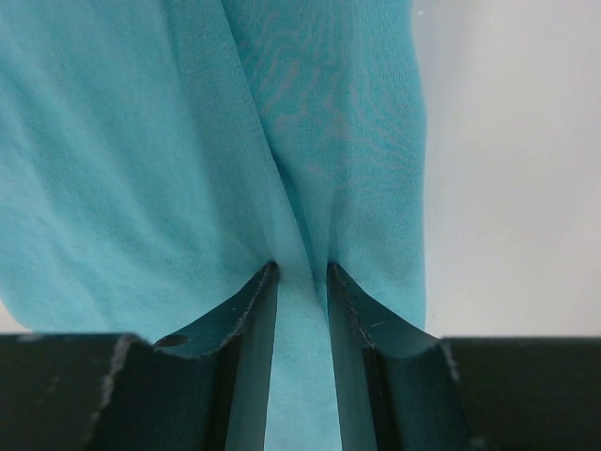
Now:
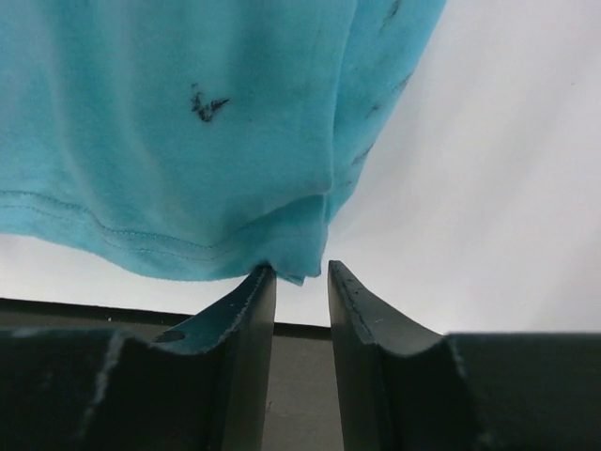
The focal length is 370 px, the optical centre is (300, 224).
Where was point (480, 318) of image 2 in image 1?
out of view
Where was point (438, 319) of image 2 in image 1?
out of view
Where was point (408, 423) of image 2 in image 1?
on the gripper
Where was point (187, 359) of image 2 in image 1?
on the gripper
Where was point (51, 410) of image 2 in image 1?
on the gripper
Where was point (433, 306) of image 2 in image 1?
out of view
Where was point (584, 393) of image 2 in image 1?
on the gripper
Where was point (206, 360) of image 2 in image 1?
on the gripper
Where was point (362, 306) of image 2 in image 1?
on the gripper
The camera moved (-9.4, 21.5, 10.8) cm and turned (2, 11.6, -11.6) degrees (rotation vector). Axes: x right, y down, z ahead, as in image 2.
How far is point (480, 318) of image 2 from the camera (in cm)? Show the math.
Match in image 1: out of view, so can't triangulate
Depth by eye ≈ 19.3 cm
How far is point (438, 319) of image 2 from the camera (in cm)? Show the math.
Match in image 1: out of view, so can't triangulate
Depth by eye ≈ 19.2 cm
